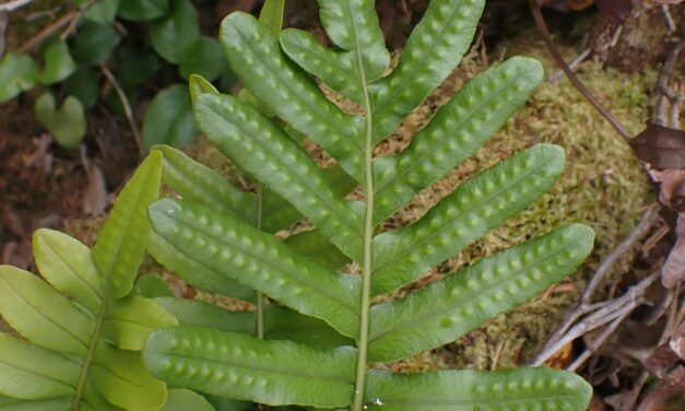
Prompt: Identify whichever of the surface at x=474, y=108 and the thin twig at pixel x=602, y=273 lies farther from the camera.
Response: thin twig at pixel x=602, y=273

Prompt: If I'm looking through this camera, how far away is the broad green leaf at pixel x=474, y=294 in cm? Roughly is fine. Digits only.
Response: 31

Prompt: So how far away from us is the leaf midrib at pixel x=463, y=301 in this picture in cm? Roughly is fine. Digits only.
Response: 31

